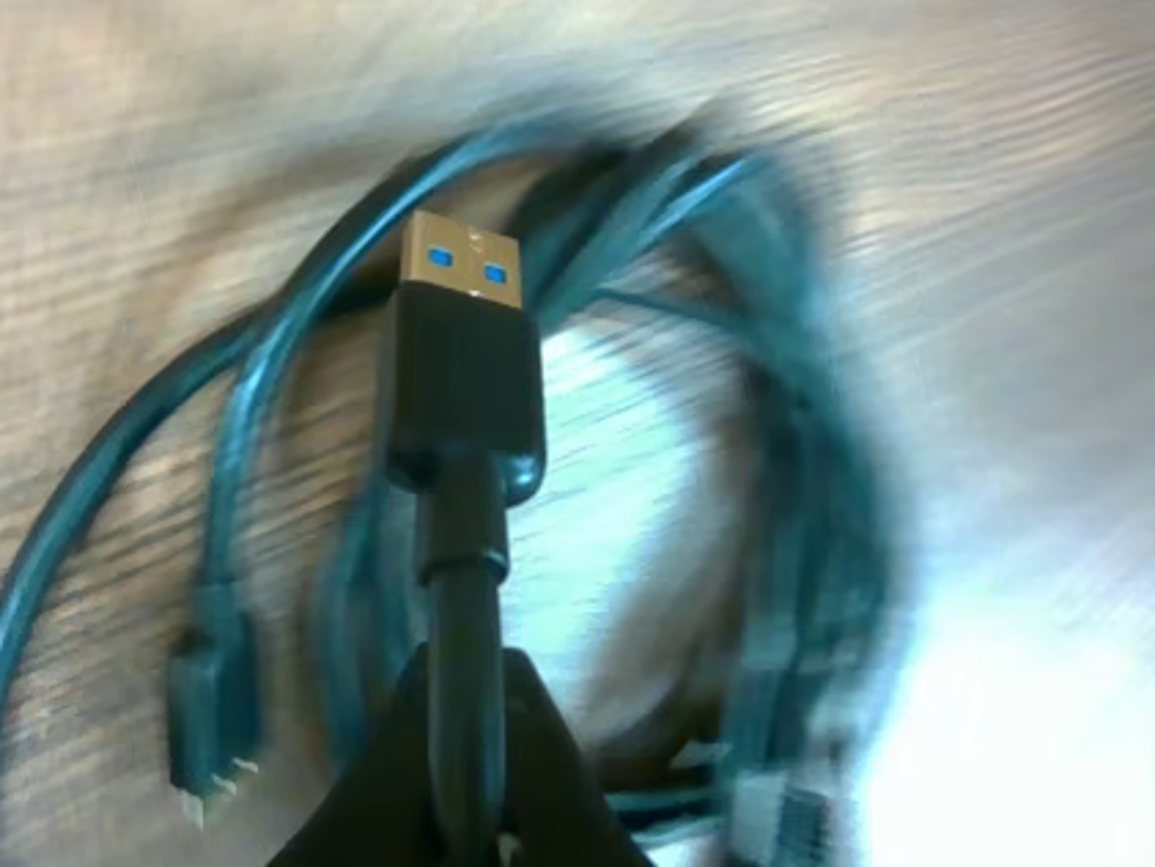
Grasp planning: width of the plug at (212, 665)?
1.3cm.
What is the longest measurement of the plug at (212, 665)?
3.0cm.
